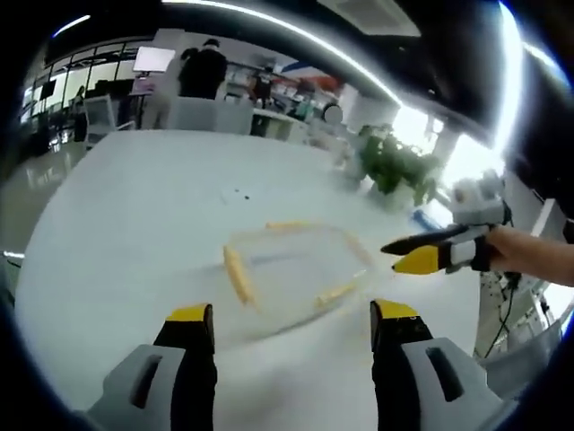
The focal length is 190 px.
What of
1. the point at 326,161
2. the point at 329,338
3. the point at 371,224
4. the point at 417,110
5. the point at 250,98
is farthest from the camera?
the point at 417,110

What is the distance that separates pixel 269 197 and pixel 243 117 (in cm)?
65.6

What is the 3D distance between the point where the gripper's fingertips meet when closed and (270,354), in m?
0.106

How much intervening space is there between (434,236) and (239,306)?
0.916 feet

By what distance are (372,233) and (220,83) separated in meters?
2.181

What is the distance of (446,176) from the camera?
3349mm

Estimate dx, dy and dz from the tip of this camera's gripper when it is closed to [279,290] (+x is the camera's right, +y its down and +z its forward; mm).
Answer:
(-16, 48, 117)

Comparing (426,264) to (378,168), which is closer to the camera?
(426,264)

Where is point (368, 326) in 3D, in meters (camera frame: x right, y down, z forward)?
(0.108, 0.158, 0.226)

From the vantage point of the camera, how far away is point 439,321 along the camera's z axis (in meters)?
0.256

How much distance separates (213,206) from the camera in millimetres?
340

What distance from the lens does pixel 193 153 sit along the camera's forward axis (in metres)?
0.526

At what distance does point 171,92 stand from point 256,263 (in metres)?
4.272

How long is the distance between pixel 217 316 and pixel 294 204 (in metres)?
0.317

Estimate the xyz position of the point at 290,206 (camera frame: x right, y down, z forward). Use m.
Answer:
(-0.006, -0.022, 0.431)

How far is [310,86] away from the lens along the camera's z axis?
328.9cm

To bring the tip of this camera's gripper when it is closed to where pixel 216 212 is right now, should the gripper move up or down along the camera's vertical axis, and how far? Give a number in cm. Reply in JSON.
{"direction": "up", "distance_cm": 5.8}

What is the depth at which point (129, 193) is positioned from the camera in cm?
27.8

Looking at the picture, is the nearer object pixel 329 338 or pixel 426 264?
pixel 426 264

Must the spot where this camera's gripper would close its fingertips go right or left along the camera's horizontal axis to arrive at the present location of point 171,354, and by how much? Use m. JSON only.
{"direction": "left", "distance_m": 0.045}

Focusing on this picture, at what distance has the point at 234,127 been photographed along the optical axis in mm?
863

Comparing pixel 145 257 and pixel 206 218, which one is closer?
pixel 145 257

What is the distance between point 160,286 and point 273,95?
16.392ft

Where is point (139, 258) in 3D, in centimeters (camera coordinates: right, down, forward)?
(-20.8, 5.6, 19.2)

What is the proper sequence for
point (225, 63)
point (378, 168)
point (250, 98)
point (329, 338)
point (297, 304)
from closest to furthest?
point (329, 338)
point (297, 304)
point (378, 168)
point (225, 63)
point (250, 98)

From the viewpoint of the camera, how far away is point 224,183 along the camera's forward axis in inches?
16.74

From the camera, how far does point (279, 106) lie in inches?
169.40
